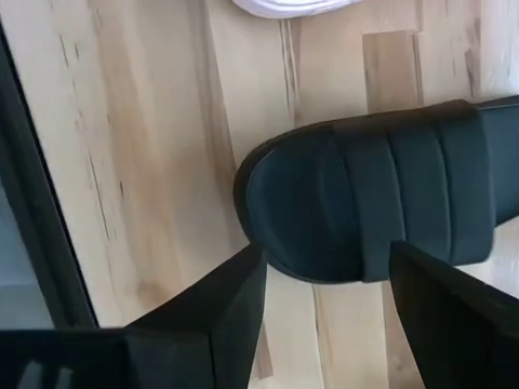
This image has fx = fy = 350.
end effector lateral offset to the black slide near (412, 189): right 0.046 m
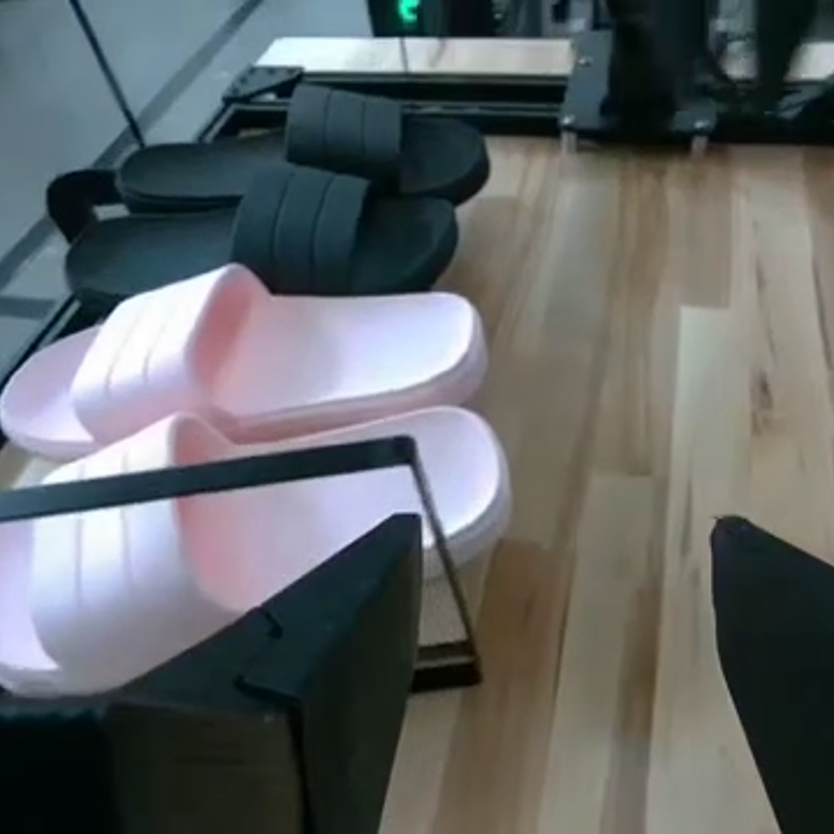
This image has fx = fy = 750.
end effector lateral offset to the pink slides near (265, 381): left 0.135 m
